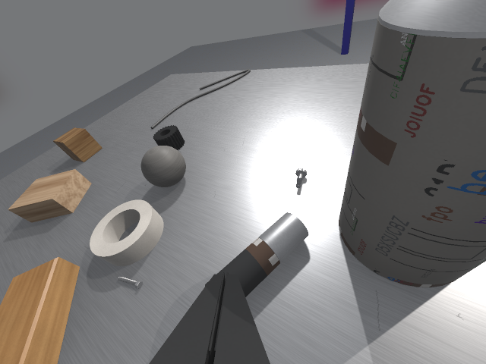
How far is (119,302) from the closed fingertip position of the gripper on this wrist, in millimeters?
96

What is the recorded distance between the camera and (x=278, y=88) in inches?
12.57

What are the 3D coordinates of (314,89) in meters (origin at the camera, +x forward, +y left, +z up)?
(0.289, -0.103, 0.135)

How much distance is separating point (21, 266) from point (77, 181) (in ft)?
0.312

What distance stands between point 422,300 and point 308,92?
0.263 m

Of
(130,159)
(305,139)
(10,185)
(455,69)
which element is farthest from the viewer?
(10,185)

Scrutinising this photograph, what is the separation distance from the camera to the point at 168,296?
0.444 feet

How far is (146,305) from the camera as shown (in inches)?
5.30

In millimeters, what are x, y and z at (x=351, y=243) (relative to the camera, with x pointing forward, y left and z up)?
(118, -64, -37)

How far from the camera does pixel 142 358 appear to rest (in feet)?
0.376

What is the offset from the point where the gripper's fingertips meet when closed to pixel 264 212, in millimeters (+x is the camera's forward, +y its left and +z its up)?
(65, -26, 25)

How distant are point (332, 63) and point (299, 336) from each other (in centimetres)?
289.3

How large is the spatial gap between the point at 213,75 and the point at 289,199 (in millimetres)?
389

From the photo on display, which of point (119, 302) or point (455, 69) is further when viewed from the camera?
point (119, 302)

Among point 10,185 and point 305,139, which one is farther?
point 10,185

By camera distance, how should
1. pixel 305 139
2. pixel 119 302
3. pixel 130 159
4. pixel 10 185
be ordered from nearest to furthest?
pixel 119 302
pixel 305 139
pixel 130 159
pixel 10 185

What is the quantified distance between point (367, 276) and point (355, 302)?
17 mm

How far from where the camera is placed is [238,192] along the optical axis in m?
0.185

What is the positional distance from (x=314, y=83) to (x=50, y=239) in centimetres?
38.1

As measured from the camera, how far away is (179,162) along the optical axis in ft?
0.640

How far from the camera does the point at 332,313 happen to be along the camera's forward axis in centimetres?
10.8

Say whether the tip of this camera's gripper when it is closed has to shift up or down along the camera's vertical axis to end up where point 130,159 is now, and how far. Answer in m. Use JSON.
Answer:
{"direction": "up", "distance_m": 0.080}

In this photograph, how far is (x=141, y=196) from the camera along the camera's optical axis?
21.4cm

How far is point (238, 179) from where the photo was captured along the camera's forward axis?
19.7 centimetres

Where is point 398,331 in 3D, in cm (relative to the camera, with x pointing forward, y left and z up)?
(9.8, -7.6, -7.3)

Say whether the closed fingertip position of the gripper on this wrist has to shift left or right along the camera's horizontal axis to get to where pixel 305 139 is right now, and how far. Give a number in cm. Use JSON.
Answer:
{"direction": "right", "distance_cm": 7.6}
